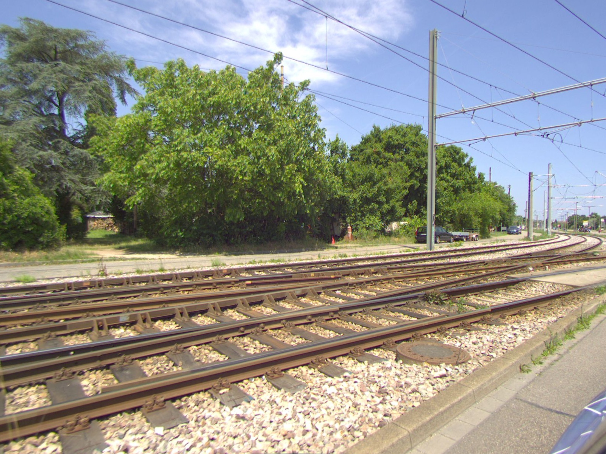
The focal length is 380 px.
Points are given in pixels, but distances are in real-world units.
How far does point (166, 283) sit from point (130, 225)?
105ft

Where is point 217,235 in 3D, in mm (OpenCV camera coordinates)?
(-4489, 428, 19674)

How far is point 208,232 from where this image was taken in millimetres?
19748

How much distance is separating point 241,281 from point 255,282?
591 mm

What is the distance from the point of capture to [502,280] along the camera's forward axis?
32.0 ft

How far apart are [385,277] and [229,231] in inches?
456

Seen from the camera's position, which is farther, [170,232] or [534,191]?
[534,191]

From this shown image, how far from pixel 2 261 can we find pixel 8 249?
703 mm

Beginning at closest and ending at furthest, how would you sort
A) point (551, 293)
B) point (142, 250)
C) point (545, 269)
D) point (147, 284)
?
point (551, 293), point (147, 284), point (545, 269), point (142, 250)

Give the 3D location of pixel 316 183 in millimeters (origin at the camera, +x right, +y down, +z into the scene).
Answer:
(876, -2682, 24147)

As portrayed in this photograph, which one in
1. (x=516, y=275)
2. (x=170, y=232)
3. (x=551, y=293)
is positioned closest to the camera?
(x=551, y=293)

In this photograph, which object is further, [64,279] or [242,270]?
[242,270]

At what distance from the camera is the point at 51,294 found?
6.98 m

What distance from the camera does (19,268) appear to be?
12.4 meters

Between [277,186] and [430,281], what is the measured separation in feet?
36.3

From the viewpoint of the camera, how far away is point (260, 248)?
20967mm

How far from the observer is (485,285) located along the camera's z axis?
363 inches

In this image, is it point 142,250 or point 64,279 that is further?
point 142,250

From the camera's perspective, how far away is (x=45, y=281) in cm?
907

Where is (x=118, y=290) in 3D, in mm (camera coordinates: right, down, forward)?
(-3672, 1219, 7414)

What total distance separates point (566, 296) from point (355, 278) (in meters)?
4.57

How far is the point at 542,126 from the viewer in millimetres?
17571

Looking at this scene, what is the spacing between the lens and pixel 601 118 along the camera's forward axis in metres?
16.1
